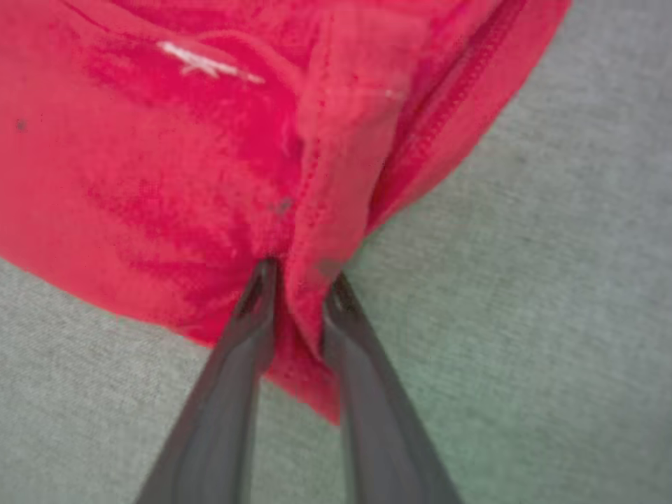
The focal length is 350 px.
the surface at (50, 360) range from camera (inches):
3.9
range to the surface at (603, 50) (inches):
3.8
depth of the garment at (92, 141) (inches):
3.6
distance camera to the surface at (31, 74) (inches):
3.6
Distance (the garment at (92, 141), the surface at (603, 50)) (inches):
5.8
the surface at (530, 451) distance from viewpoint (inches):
3.9
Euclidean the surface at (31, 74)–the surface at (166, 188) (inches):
2.3
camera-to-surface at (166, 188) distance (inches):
3.6
